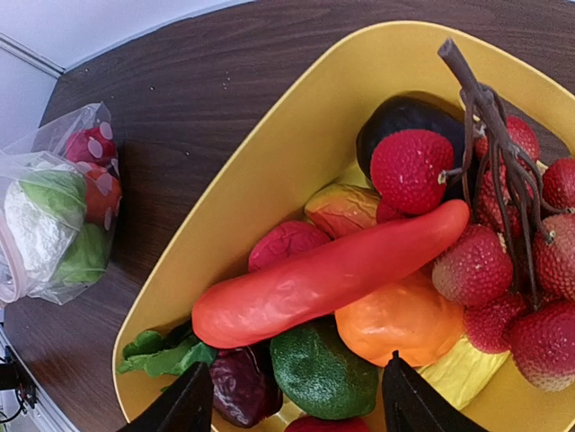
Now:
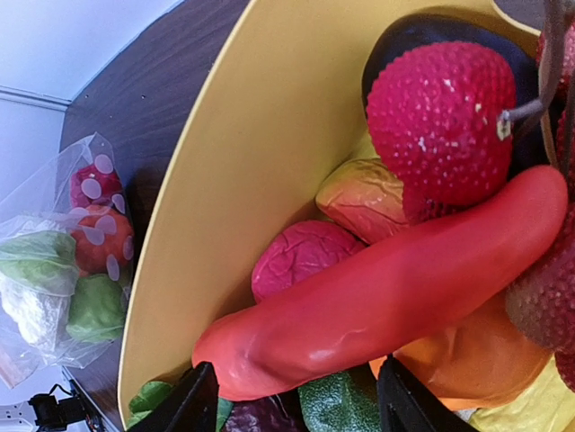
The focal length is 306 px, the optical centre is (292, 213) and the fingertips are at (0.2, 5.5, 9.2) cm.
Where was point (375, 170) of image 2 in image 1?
[355, 193]
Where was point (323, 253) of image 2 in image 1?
[311, 243]
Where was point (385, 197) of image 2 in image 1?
[360, 212]
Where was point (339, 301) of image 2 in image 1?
[339, 259]
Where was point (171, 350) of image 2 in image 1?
[172, 305]
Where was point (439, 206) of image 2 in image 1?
[400, 213]
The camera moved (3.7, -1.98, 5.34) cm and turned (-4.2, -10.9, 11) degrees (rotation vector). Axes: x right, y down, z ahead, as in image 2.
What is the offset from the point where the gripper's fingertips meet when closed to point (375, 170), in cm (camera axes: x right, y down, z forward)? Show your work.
Match in image 1: (355, 193)
Lens distortion: small
With the camera's turn undone = (355, 193) rotated by (4.2, 10.9, -11) degrees = (412, 150)
Parallax in x = 412 − 375 = 37 px
Pixels from centre = 412 − 292 = 120 px
Depth = (focal length × move right − pixels from centre × move ahead) / parallax = (306 × 3.7 − 120 × 5.34) / 37 = (1132.2 − 640.8) / 37 = 491.4 / 37 = 13.3 cm
Right of the camera = (x − centre x) × depth / focal length = (375 − 292) × 13.3 / 306 = 3.6 cm
Down from the camera = (y − centre y) × depth / focal length = (170 − 213) × 13.3 / 306 = -1.9 cm
From the fingertips = (right, down, depth) − fingertips = (3.6, -1.9, 13.3) − (0.2, 5.5, 9.2) = (3.4, -7.4, 4.1) cm
Between the fingers? no
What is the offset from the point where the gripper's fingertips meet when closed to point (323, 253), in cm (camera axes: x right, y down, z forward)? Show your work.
Match in image 1: (311, 243)
Lens distortion: small
With the camera's turn undone = (311, 243) rotated by (4.2, 10.9, -11) degrees = (374, 211)
Parallax in x = 374 − 323 = 51 px
Pixels from centre = 374 − 292 = 82 px
Depth = (focal length × move right − pixels from centre × move ahead) / parallax = (306 × 3.7 − 82 × 5.34) / 51 = (1132.2 − 437.88) / 51 = 694.32 / 51 = 13.6 cm
Right of the camera = (x − centre x) × depth / focal length = (323 − 292) × 13.6 / 306 = 1.4 cm
Down from the camera = (y − centre y) × depth / focal length = (253 − 213) × 13.6 / 306 = 1.8 cm
From the fingertips = (right, down, depth) − fingertips = (1.4, 1.8, 13.6) − (0.2, 5.5, 9.2) = (1.2, -3.7, 4.4) cm
Between the fingers? no
